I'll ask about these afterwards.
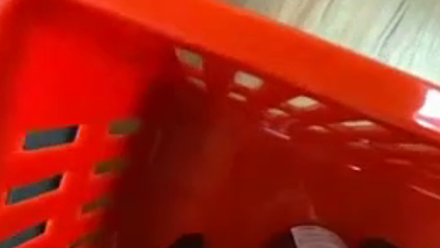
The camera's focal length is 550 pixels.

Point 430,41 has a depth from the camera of 4 in.
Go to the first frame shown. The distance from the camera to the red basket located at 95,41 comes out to 3 in.
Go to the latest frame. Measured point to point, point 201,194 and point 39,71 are 2 in apart.
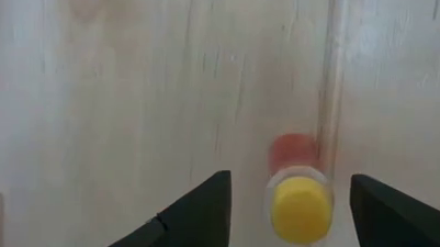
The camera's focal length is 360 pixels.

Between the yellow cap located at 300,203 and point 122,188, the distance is 4 in.
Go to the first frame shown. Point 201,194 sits 4 in from the camera.
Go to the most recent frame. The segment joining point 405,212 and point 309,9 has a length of 4 in.
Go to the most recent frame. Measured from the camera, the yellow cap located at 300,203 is 3 in away.
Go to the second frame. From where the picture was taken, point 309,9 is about 5 in away.
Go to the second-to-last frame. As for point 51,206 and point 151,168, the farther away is point 151,168.
